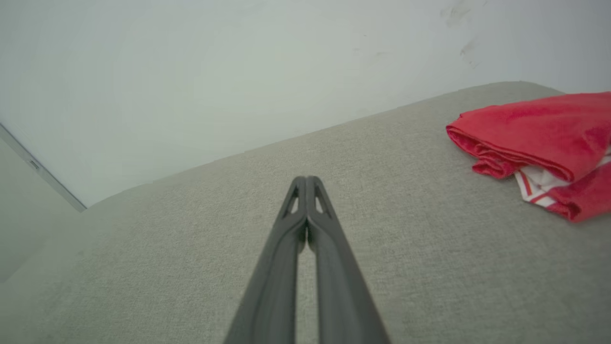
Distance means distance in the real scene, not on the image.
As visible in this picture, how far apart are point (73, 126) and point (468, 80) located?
1.226 m

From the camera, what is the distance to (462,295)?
0.526 ft

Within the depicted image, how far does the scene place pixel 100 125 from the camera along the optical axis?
2.469 feet

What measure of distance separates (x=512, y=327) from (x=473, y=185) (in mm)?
128

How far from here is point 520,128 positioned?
21.8 cm

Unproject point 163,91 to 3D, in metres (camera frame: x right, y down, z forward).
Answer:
(-0.408, -0.225, 0.672)

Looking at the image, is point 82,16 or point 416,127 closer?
point 416,127

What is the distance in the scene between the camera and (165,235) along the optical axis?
0.334 metres

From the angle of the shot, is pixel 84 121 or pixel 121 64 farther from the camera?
pixel 84 121

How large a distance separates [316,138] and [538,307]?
1.178 ft

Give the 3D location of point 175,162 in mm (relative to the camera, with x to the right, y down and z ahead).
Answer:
(-441, -20, 801)

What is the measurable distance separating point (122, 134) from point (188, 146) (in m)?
0.229

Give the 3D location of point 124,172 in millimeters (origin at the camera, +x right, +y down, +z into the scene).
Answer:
(-667, 16, 852)

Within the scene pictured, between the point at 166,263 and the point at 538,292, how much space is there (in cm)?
35.7

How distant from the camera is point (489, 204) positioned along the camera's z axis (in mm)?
205

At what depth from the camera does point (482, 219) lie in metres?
0.196

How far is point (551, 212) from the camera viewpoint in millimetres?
181

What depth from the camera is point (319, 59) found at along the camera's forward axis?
1.945 feet

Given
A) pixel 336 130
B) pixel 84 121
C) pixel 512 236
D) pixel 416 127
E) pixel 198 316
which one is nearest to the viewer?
pixel 512 236

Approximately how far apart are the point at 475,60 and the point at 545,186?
514mm

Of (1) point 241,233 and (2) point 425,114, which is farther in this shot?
(2) point 425,114

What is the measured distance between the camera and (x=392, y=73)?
1.950 feet

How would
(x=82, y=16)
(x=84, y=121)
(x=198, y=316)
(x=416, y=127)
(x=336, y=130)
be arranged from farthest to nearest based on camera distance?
(x=84, y=121)
(x=82, y=16)
(x=336, y=130)
(x=416, y=127)
(x=198, y=316)
